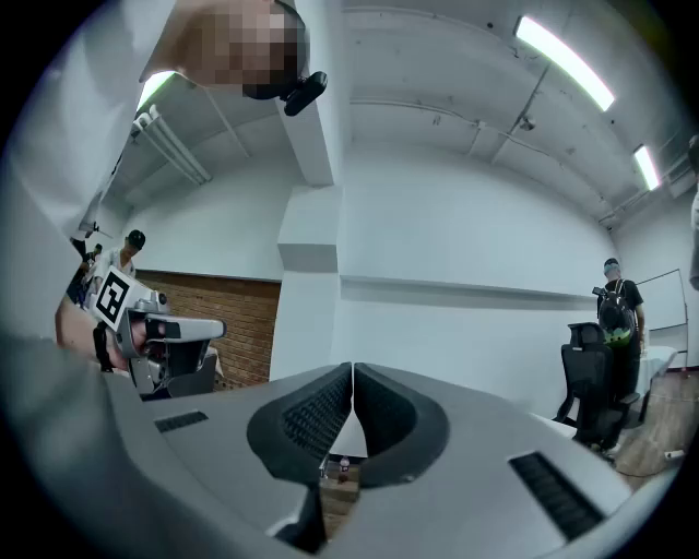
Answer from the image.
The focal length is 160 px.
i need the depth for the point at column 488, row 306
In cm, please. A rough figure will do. 120 cm.
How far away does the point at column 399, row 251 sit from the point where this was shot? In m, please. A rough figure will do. It's roughly 1.20 m from the lens.
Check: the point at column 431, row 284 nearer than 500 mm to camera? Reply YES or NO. NO
